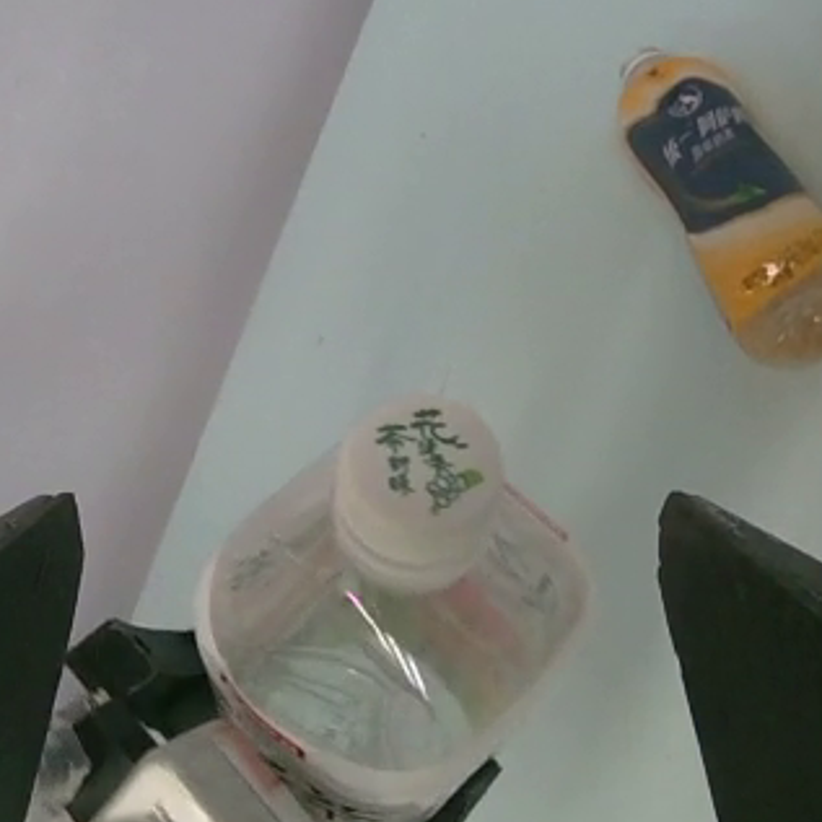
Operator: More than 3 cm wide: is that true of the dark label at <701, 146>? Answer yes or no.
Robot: yes
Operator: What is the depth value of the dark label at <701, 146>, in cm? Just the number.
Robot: 49.5
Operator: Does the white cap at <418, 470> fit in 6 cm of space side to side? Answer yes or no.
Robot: yes
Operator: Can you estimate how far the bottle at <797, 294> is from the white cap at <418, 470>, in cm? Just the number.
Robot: 30.9
